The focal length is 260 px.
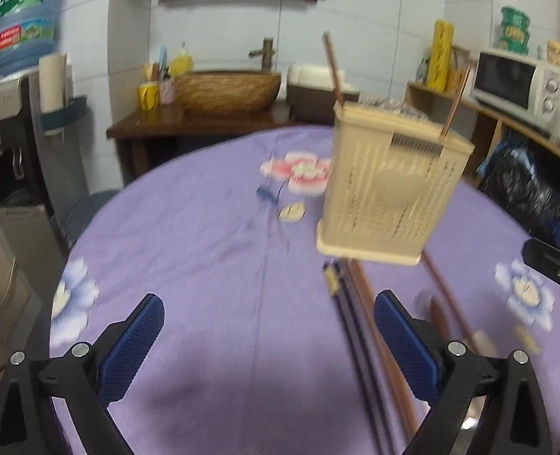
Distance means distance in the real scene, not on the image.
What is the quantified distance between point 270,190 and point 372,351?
0.885ft

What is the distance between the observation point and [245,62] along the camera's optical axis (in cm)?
100.7

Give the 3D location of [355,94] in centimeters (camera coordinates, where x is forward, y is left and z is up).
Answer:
(71.0, -23.6, 40.3)

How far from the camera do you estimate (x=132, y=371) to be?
0.07 meters

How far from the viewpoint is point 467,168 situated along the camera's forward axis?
994 mm

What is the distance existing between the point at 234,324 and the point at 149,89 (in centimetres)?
102.4

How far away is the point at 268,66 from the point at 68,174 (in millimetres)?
899

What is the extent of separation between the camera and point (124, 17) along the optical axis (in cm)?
59.1

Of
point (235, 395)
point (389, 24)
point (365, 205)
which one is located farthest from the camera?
point (389, 24)

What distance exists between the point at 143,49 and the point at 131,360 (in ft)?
4.04

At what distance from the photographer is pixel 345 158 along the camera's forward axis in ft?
0.74

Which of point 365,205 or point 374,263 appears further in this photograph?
point 374,263

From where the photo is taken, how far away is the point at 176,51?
3.023ft

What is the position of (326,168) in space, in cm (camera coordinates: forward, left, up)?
(48.2, -8.7, 11.0)

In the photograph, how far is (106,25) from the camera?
20.03 inches

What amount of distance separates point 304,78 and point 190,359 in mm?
742

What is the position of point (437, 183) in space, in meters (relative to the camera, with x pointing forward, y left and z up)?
(0.226, -0.157, 0.042)

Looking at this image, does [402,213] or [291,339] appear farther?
[402,213]

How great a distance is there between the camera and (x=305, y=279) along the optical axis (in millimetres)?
263

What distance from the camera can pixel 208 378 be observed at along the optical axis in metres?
0.17

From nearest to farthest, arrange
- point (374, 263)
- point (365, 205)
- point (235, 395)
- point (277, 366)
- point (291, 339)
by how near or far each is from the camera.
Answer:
point (235, 395), point (277, 366), point (291, 339), point (365, 205), point (374, 263)

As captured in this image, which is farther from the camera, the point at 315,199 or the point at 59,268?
the point at 59,268

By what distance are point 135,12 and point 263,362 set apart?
3.893 ft
